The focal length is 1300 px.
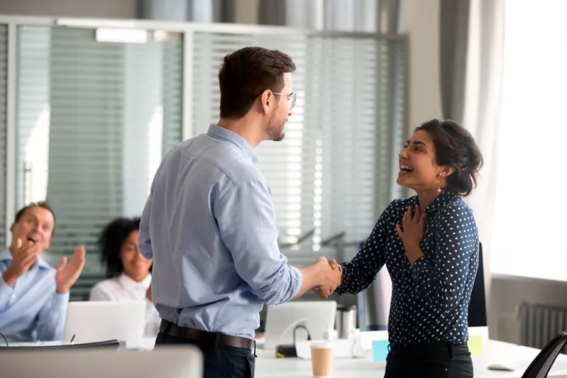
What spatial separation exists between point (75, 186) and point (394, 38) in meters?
2.29

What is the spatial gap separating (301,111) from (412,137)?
4322 mm

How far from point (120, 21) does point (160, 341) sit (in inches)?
189

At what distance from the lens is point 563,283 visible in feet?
22.9

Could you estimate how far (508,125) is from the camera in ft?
26.4

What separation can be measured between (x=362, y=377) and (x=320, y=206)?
161 inches

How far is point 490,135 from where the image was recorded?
780cm

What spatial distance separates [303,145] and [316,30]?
733 millimetres

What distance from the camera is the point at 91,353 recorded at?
204cm

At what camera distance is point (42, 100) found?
306 inches

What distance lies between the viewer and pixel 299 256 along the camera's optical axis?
8221 millimetres

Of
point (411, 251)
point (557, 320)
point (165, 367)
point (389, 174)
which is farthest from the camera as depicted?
point (389, 174)

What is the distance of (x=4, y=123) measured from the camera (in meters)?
7.68

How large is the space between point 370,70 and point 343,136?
47 cm

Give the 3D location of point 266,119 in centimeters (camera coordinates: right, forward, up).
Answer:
(-4, 344, 18)

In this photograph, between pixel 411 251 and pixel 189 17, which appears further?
pixel 189 17

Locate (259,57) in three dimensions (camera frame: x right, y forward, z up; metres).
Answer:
(-0.06, 3.40, 0.34)

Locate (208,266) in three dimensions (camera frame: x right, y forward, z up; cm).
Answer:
(-18, 319, -19)

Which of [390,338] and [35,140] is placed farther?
[35,140]

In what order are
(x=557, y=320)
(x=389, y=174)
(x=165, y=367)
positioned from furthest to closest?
1. (x=389, y=174)
2. (x=557, y=320)
3. (x=165, y=367)

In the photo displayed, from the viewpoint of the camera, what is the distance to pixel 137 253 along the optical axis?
6645 mm

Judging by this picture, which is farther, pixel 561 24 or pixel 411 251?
pixel 561 24

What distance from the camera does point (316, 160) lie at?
8.32 meters
